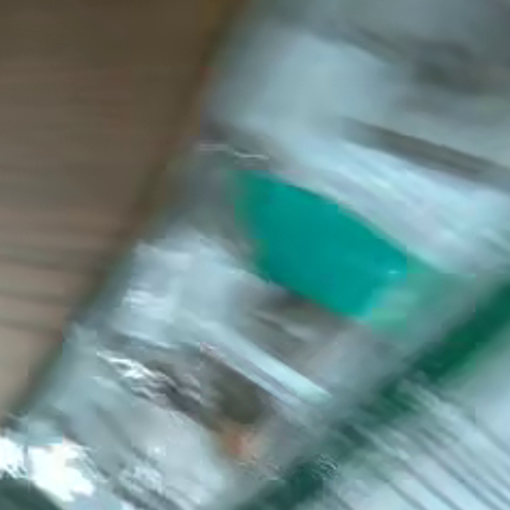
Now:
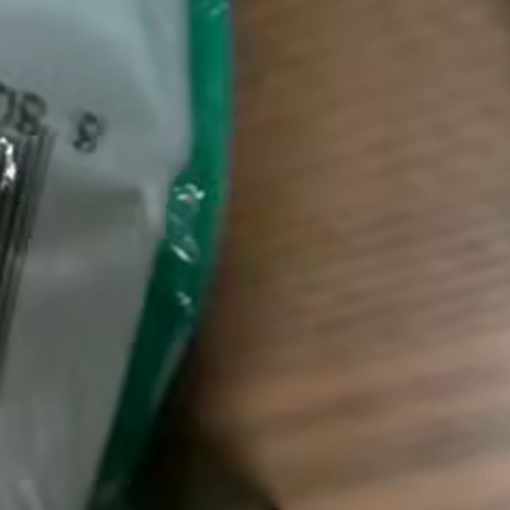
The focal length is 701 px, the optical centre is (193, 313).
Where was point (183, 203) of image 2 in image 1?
out of view
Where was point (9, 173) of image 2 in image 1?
out of view
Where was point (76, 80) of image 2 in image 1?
out of view
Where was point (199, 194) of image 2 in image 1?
out of view
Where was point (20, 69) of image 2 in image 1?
out of view
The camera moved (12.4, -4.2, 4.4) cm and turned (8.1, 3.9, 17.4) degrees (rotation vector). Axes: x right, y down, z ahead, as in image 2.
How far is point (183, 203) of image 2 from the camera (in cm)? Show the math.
In image 1: out of view, so can't triangulate
Depth ≈ 6.9 cm
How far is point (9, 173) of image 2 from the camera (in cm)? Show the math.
In image 1: out of view, so can't triangulate
Depth ≈ 6.6 cm
